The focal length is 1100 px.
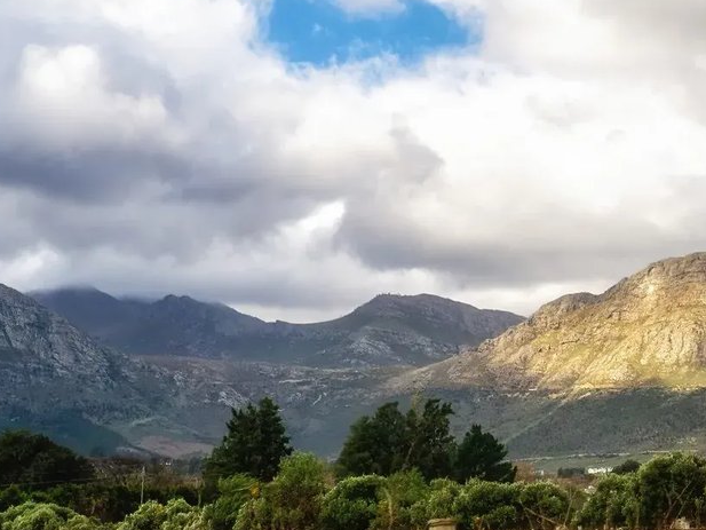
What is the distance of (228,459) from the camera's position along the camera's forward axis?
212 ft

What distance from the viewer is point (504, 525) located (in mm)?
40940

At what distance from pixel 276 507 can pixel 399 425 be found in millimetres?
26227

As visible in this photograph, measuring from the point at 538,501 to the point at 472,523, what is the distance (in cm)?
600

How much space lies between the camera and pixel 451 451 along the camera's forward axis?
2707 inches

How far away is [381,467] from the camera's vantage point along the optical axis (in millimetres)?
65257

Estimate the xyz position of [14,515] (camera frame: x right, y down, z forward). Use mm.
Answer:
(-13554, 10598, 50339)

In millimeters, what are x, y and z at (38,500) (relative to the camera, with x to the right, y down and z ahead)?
(-14356, 11380, 57216)

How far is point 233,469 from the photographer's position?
6385 cm

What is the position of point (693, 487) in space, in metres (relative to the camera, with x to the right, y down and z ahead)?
(15.08, 9.96, 47.13)

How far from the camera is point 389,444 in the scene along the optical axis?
215ft

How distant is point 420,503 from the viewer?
144 feet

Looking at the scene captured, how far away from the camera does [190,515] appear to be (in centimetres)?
4423

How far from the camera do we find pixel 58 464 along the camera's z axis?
68.7m
